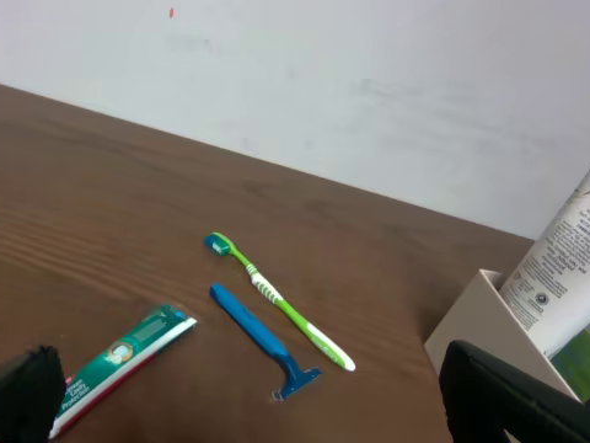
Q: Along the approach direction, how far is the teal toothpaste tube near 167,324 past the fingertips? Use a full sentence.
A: Counting only the direction the gripper points, the teal toothpaste tube near 167,324 is ahead of the jaw tips by 161 millimetres.
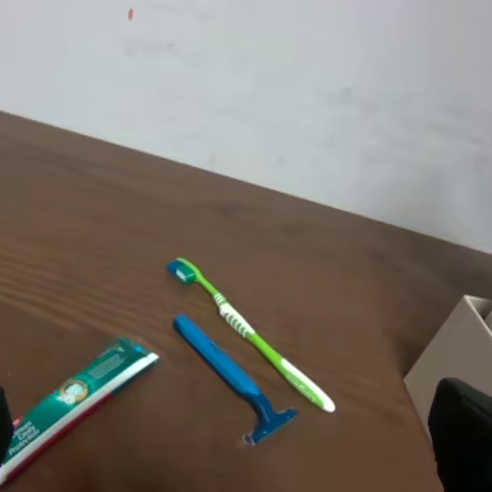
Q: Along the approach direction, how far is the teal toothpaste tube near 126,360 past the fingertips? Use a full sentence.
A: Counting only the direction the gripper points, the teal toothpaste tube near 126,360 is ahead of the jaw tips by 162 millimetres.
